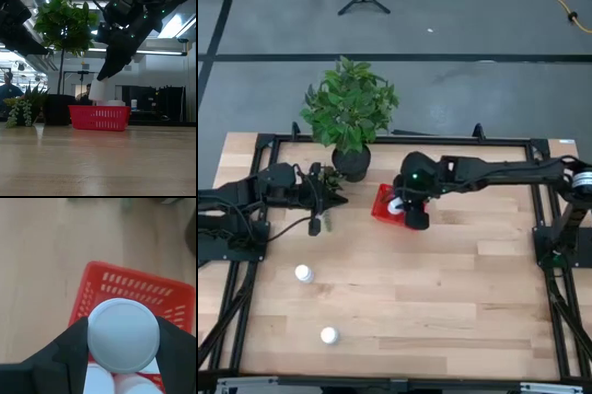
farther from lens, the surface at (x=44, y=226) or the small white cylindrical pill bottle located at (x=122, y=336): surface at (x=44, y=226)
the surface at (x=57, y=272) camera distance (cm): 25
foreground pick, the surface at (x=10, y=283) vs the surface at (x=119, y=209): surface at (x=10, y=283)
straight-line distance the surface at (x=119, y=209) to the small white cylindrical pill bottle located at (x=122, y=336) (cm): 24
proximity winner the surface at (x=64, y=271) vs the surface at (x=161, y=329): surface at (x=161, y=329)
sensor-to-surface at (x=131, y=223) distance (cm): 28
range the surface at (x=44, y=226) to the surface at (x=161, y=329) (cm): 24
